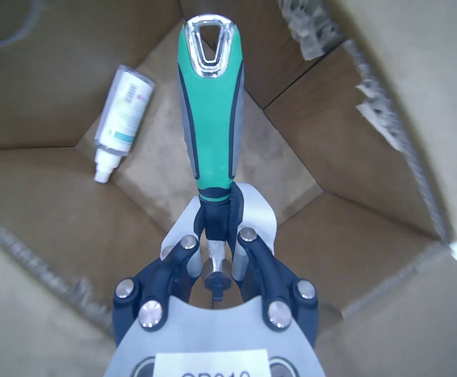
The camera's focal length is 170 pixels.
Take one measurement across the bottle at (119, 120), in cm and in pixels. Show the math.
Actual size ≈ 15.0 cm
Edges: (98, 182), (137, 72)
Size in the image = √((137 - 98)² + (182 - 72)²) = 117 px
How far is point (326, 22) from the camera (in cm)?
7.1
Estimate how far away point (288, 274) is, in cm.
7.5
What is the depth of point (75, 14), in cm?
11.3
